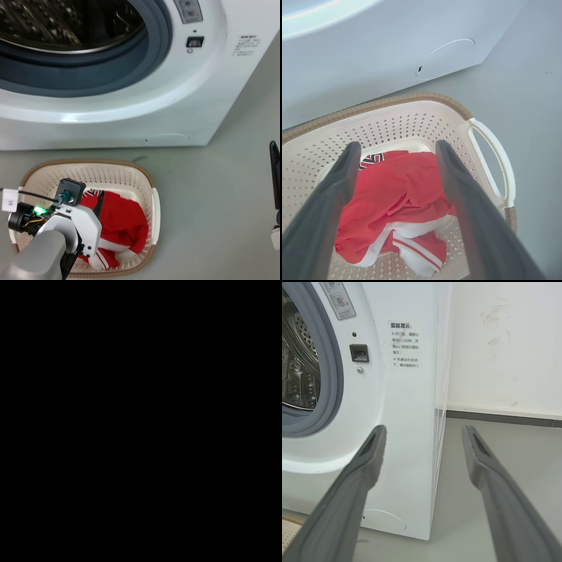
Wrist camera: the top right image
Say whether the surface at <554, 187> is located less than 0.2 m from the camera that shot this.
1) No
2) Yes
1
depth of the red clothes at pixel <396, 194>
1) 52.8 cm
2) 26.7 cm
2
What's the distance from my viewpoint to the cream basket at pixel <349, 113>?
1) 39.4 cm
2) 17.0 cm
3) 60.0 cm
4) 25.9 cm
4
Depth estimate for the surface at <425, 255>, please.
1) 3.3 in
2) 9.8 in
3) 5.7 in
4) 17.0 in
2
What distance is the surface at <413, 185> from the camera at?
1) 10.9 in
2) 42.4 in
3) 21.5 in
1
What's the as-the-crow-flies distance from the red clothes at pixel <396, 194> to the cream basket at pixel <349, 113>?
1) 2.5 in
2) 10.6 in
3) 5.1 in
3
